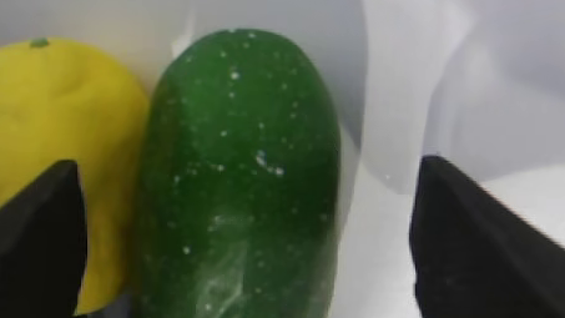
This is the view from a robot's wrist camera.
[request] Estimate the straight-line distance from the gripper tips to the lemon.
[reply] 4.8 cm
